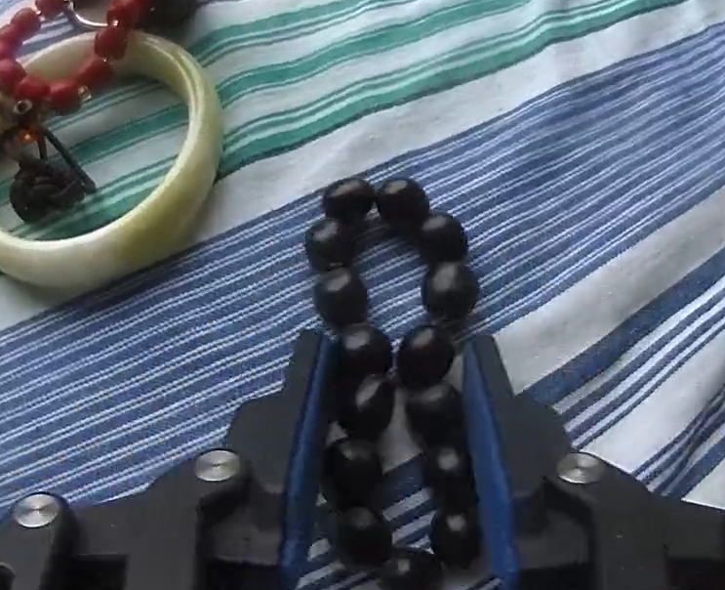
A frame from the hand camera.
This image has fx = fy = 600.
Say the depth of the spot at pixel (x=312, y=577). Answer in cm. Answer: 11.5 cm
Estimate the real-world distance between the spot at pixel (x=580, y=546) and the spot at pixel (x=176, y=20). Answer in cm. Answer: 16.9 cm
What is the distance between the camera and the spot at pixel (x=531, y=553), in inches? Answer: 2.9 in
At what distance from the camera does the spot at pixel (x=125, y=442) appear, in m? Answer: 0.123 m
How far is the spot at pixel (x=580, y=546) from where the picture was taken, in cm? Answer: 7.3 cm
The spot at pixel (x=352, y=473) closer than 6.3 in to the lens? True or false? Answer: true
